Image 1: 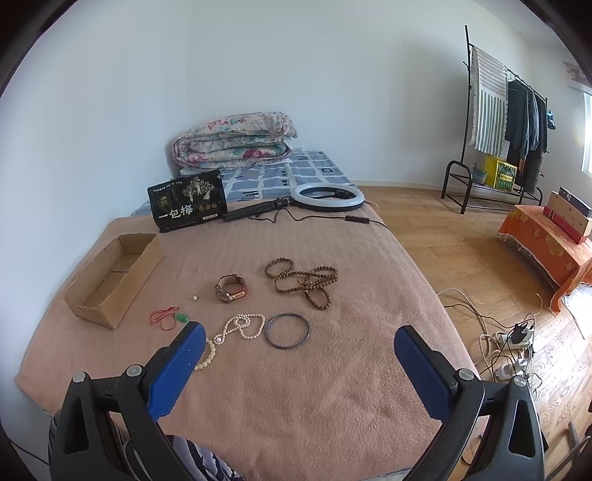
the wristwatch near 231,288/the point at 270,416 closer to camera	The point at 270,416
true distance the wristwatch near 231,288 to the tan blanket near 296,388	232 mm
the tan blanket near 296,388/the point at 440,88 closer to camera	The tan blanket near 296,388
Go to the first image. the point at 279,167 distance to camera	1215 mm
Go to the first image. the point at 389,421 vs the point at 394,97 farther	The point at 394,97
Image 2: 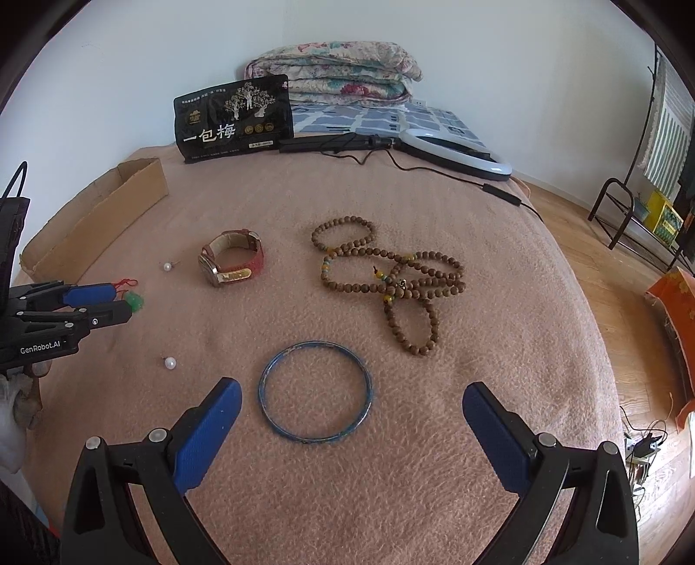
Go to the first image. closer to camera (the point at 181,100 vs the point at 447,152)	The point at 181,100
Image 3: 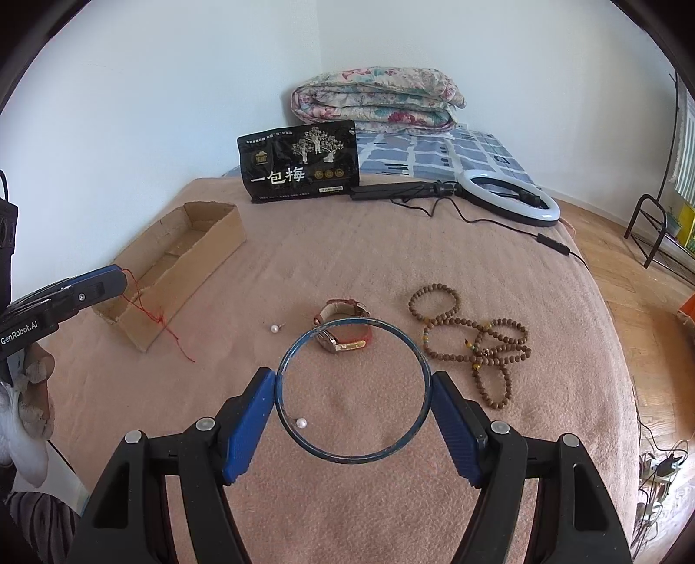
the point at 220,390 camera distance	235 mm
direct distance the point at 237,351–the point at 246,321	42 mm
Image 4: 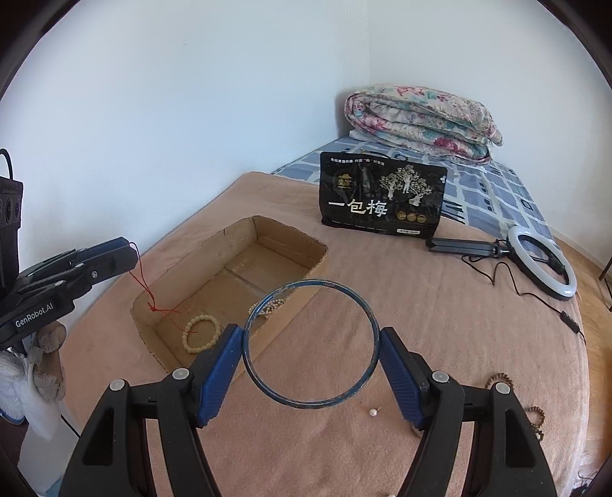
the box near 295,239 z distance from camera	367 mm
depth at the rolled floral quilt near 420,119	815 mm
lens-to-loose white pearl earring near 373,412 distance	217 mm
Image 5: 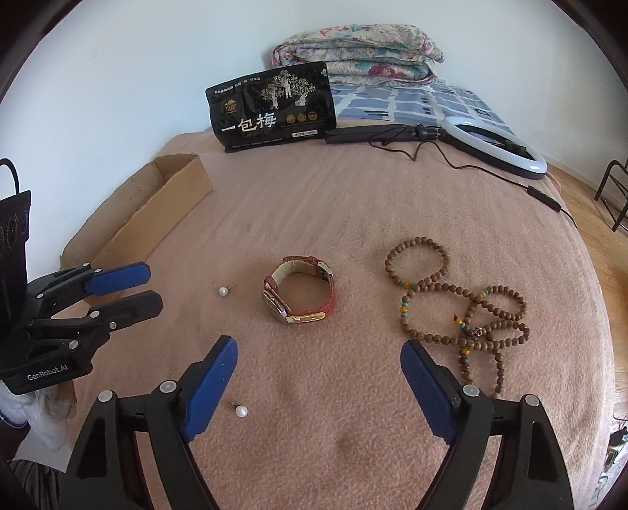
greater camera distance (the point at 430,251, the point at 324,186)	The point at 324,186
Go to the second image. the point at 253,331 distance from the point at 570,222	1675 mm
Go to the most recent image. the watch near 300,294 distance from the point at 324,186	163 mm
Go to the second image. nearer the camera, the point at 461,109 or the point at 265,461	The point at 265,461
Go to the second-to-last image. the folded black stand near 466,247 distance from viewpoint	385 mm
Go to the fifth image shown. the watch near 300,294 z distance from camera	205 mm
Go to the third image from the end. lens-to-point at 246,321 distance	295 mm
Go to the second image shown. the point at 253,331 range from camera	185 mm
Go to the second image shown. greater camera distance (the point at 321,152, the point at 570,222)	The point at 570,222
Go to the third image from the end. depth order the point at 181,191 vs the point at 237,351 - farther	The point at 181,191
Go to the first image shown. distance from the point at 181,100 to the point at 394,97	1660 mm
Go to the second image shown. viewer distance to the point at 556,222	1054 mm
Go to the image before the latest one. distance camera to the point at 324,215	468 mm
